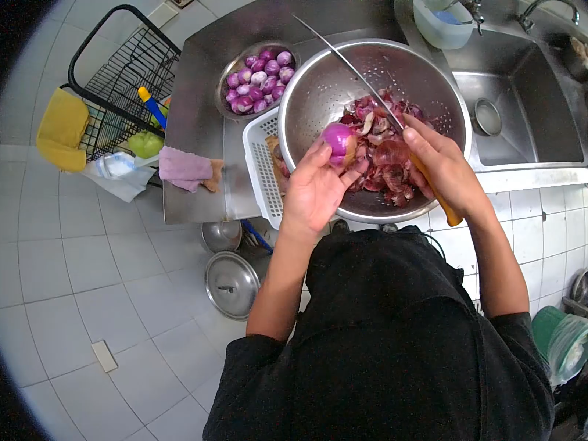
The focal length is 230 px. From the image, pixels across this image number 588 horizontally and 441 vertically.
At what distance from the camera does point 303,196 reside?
289 mm

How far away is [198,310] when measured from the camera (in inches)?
42.06

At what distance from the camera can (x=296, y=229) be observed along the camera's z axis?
0.304m

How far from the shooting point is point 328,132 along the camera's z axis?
26.9 cm

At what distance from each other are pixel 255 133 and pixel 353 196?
32.6cm

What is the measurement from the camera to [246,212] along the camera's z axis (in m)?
0.684

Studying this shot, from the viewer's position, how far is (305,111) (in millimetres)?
394

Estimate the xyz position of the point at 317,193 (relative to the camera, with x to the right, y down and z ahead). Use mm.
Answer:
(33, -39, 316)

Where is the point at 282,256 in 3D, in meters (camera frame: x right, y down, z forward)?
(-0.017, 0.051, 0.319)

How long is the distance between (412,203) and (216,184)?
1.766ft

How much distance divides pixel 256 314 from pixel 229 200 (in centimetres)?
44.3

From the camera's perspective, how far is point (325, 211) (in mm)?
305

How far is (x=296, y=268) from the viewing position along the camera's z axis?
0.325 metres

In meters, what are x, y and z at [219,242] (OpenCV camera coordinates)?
(-0.482, 0.135, 1.387)

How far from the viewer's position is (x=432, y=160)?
20.0 cm
